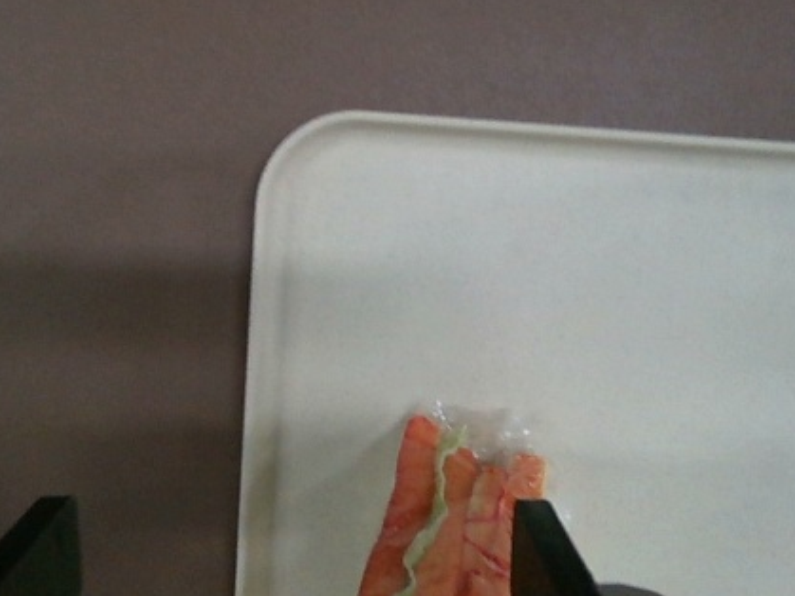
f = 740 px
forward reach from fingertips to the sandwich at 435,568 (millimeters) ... 40
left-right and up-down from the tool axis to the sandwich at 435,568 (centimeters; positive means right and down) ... [+3, +4]
